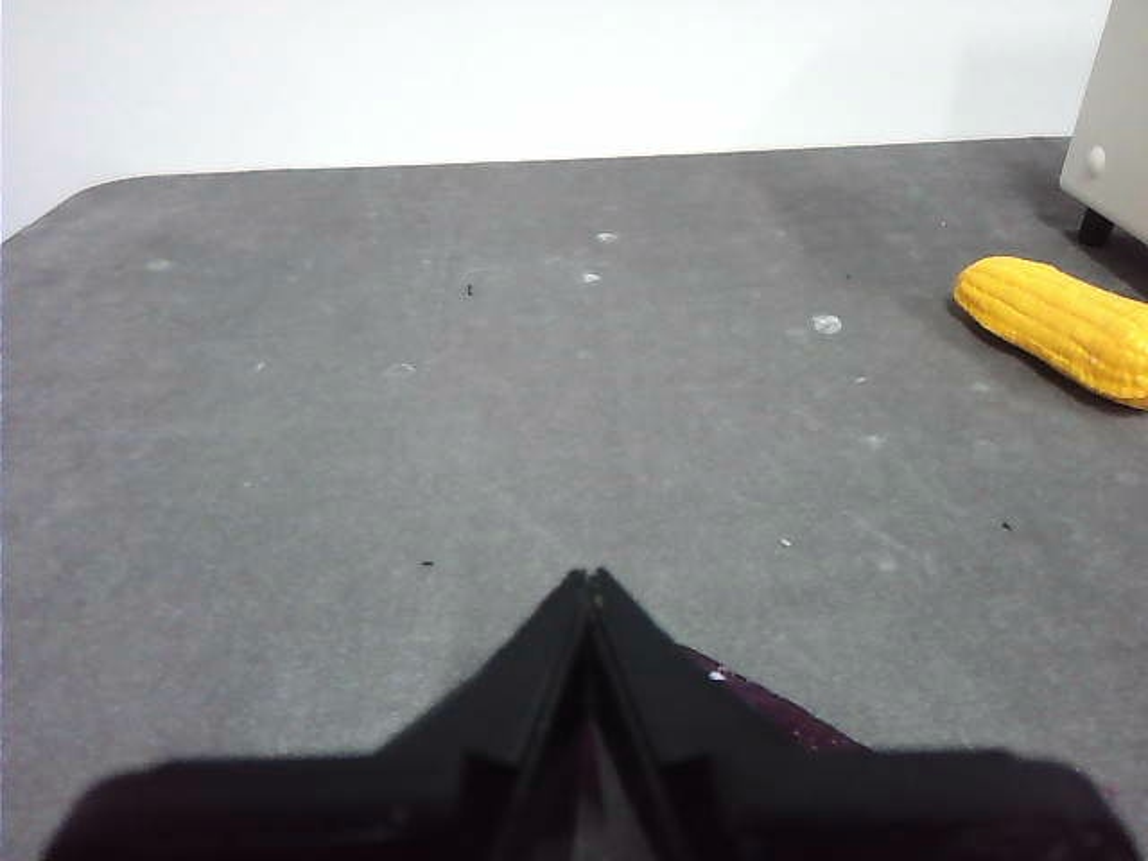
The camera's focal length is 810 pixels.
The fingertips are 11.6 cm off the table.
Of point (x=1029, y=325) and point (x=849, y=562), point (x=1029, y=325) is higher.
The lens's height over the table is 21.0 cm.
